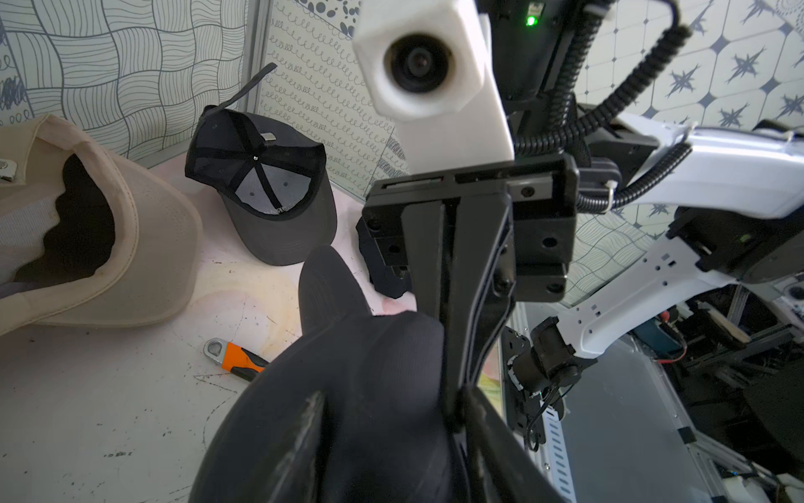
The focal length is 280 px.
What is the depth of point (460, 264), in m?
0.112
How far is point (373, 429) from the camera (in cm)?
7.4
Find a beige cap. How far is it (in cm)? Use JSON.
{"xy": [138, 289], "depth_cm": 32.3}
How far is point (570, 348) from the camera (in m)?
0.430
